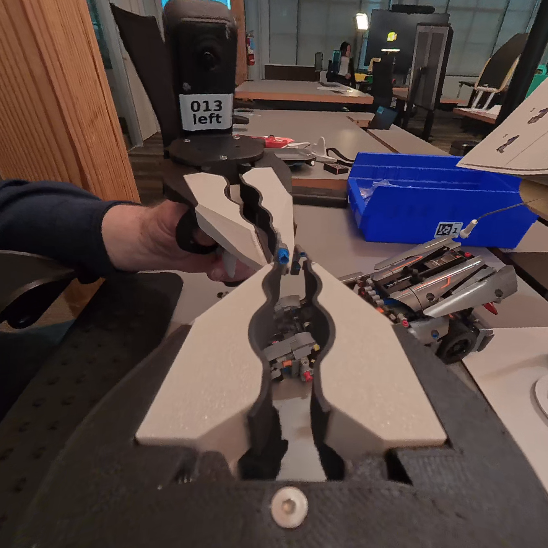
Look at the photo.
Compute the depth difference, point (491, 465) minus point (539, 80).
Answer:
-219.2 cm.
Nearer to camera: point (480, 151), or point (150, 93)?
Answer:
Point (480, 151).
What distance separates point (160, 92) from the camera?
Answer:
125.3 cm.
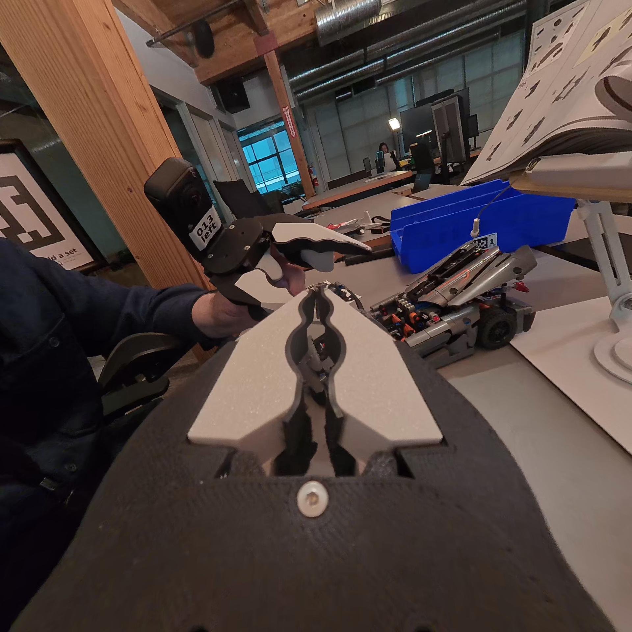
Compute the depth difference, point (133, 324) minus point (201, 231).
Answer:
15.2 cm.
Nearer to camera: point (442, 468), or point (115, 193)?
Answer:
Point (442, 468).
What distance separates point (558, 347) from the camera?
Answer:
27.4 cm.
